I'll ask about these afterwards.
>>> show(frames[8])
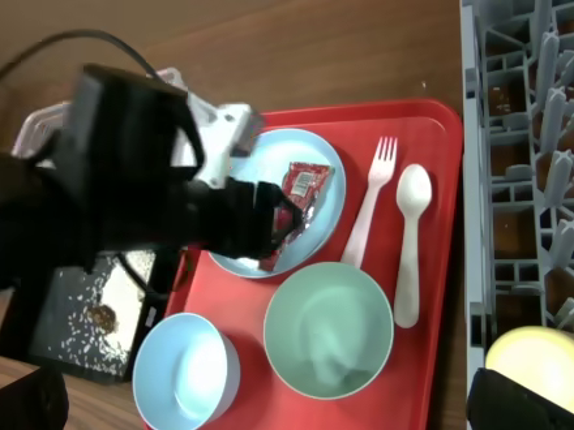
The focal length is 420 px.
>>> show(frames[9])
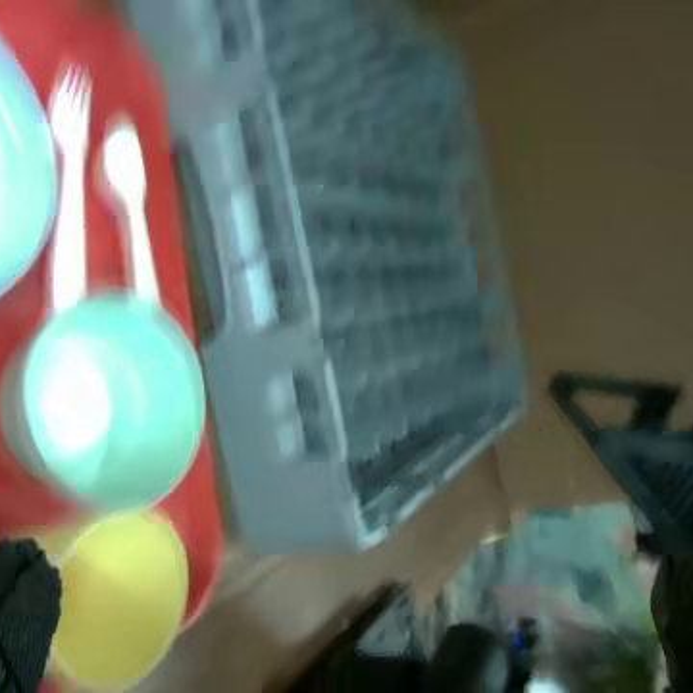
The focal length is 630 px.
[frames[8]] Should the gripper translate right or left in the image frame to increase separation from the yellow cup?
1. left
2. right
1.
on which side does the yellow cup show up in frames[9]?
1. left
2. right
1.
